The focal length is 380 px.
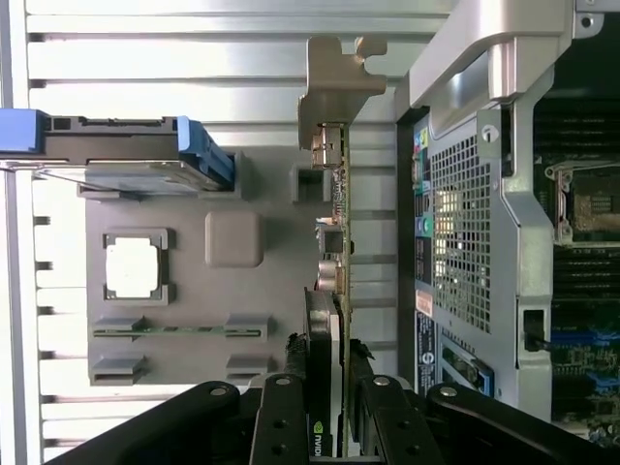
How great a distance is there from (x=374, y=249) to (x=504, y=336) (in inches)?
6.50

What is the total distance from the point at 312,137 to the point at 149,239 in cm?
21.9

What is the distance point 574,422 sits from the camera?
0.331 meters

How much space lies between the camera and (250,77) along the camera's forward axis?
33.8 cm

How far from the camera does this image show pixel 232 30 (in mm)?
337

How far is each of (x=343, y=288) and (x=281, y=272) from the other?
7.67 inches

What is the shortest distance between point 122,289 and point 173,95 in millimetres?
174

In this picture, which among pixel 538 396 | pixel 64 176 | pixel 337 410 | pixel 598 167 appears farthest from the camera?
pixel 598 167

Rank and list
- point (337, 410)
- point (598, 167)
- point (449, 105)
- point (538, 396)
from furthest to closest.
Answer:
1. point (598, 167)
2. point (449, 105)
3. point (538, 396)
4. point (337, 410)

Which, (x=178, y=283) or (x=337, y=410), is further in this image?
(x=178, y=283)

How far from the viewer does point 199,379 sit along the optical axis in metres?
0.331

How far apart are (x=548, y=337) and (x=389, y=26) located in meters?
0.288

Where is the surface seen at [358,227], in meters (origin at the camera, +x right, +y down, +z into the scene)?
(0.045, -0.009, 0.344)

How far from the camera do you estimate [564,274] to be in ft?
1.084

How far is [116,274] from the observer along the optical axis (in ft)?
1.027

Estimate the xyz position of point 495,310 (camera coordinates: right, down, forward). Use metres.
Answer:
(0.097, 0.038, 0.197)

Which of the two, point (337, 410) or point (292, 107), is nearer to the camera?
point (337, 410)

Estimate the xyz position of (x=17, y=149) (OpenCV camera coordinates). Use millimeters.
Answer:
(-135, -40, 175)

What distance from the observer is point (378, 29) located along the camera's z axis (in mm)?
339

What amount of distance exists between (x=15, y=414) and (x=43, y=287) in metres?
0.116

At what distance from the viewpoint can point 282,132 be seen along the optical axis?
1.112 ft

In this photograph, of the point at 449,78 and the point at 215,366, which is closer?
the point at 449,78

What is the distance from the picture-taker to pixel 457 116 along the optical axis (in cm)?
24.3
